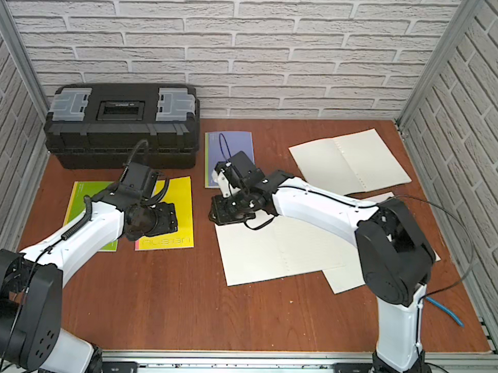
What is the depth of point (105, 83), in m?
1.148
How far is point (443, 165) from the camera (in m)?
1.066
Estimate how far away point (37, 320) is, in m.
0.434
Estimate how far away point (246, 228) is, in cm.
80.5
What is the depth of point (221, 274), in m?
0.904
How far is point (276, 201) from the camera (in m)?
0.665
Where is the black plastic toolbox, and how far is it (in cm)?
(93, 125), 97.1 cm
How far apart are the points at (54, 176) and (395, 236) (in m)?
0.905
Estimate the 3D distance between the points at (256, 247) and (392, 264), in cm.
47.0
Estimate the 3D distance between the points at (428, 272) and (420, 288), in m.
0.032
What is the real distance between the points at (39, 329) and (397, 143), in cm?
111.6
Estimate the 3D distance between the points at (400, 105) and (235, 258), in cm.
77.1
